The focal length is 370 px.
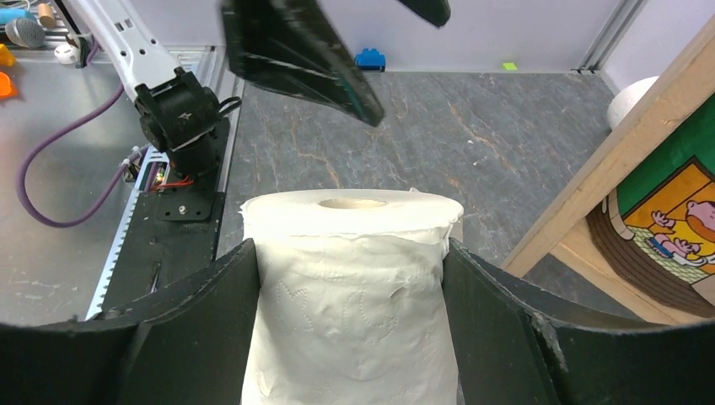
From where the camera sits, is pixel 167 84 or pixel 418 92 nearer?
pixel 167 84

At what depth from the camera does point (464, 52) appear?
0.760 m

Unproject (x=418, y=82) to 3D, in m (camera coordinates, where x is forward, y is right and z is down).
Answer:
(0.686, 0.118, -0.230)

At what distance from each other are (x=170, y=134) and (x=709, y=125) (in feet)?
1.505

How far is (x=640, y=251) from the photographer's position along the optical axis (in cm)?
21.3

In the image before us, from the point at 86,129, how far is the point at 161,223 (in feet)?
0.799

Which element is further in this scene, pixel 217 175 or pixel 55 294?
pixel 217 175

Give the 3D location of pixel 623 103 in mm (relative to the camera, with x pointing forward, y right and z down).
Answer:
(568, 421, -158)

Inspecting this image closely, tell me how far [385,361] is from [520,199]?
0.467 m

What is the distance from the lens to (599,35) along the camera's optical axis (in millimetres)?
741

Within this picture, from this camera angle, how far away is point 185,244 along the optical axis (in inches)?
18.19

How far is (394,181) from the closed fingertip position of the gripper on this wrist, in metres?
0.403

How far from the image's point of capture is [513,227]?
19.99 inches

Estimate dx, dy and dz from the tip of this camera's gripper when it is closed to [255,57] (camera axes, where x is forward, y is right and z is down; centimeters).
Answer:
(3.7, -5.1, -9.2)

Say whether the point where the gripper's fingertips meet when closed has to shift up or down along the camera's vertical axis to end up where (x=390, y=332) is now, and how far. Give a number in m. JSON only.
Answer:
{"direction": "down", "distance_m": 0.031}

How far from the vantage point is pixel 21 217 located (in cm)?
47.4

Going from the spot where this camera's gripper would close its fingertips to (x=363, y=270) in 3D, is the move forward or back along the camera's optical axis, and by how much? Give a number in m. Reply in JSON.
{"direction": "back", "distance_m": 0.022}

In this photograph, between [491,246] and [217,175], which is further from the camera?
[217,175]

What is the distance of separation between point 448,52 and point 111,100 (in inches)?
24.89

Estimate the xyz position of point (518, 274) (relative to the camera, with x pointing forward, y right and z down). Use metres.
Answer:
(0.293, 0.132, 0.057)

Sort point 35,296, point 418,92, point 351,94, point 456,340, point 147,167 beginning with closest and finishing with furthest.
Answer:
point 456,340 < point 351,94 < point 35,296 < point 147,167 < point 418,92

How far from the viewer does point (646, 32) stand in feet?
2.191

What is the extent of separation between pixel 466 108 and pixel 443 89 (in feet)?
0.207

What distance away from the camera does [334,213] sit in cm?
14.3

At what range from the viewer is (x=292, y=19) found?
15.7 centimetres

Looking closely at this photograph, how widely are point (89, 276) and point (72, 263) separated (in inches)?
1.27

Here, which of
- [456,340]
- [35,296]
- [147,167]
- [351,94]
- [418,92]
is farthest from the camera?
[418,92]
